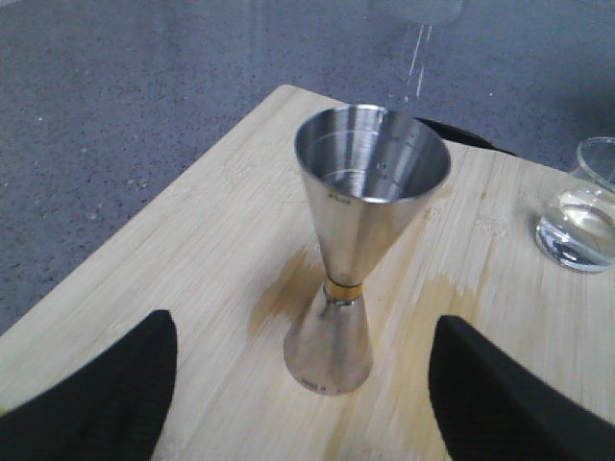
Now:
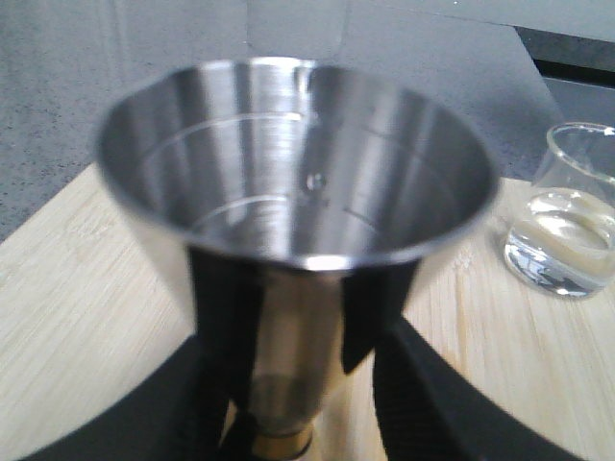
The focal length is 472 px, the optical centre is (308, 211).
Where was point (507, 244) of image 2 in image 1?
[539, 225]
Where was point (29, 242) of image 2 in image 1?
[203, 172]
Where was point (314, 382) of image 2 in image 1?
[366, 260]
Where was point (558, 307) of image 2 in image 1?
[566, 275]
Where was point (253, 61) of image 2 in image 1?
[358, 105]
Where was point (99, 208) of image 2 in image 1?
[245, 154]
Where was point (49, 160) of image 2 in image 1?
[209, 113]
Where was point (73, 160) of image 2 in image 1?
[226, 114]
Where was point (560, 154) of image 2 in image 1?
[582, 164]
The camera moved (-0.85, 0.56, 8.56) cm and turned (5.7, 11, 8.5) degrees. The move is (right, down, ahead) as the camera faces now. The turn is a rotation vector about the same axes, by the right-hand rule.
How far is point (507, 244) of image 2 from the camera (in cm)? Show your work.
In image 1: (539, 225)
Lens distortion: small
Corrected for the turn = (539, 225) rotated by (-5.7, -11, -8.5) degrees = (439, 244)
Shift in x = 439 - 507 = -68 px
Pixels from centre = 439 - 308 = 131 px
Depth = (focal length · move right - pixels from centre · move ahead) / shift = (472 · (-0.85) - 131 · 8.56) / (-68) = (-401.2 - 1121.36) / (-68) = -1522.56 / (-68) = 22.4 cm
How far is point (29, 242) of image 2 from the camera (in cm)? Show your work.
In image 1: (203, 172)
Lens distortion: small
Corrected for the turn = (203, 172) rotated by (-5.7, -11, -8.5) degrees = (101, 242)
Shift in x = 101 - 29 = 72 px
Pixels from centre = 101 - 308 = -207 px
Depth = (focal length · move right - pixels from centre · move ahead) / shift = (472 · (-0.85) - (-207) · 8.56) / 72 = (-401.2 - (-1771.92)) / 72 = 1370.72 / 72 = 19.0 cm
